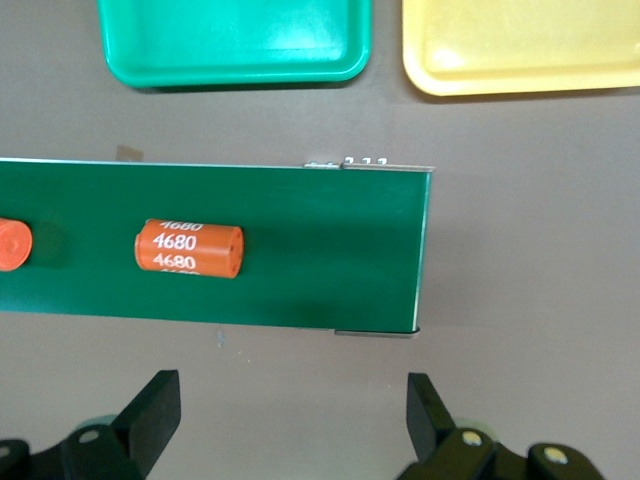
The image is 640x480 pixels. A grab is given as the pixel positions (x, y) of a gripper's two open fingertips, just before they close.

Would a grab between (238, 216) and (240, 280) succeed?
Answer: Yes

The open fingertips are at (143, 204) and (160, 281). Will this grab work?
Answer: Yes

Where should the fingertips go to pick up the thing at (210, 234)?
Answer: [[192, 210], [194, 278]]

